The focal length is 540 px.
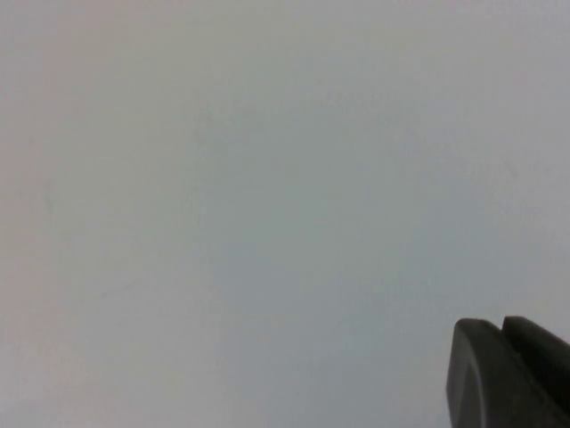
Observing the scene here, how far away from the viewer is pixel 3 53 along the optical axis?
0.511 m

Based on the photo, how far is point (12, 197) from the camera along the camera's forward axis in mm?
536
